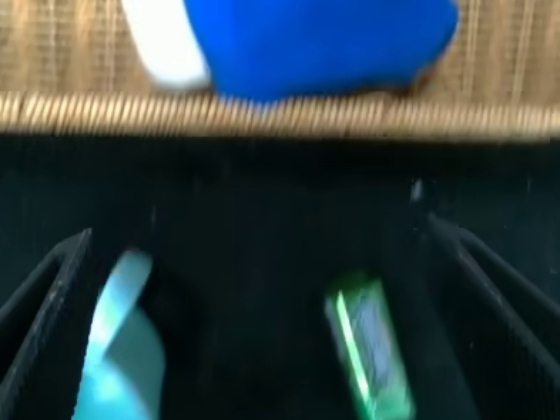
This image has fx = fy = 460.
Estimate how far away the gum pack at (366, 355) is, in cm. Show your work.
True size ≈ 3.1 cm
Endpoints: (341, 362), (397, 347)
Size in pixels = √((397 - 341)² + (362 - 347)²) = 58 px
Depth = focal length × true size / size in pixels = 460 × 3.1 / 58 = 24.6 cm
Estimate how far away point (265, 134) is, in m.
0.237
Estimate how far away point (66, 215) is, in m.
0.238
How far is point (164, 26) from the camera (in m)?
0.183
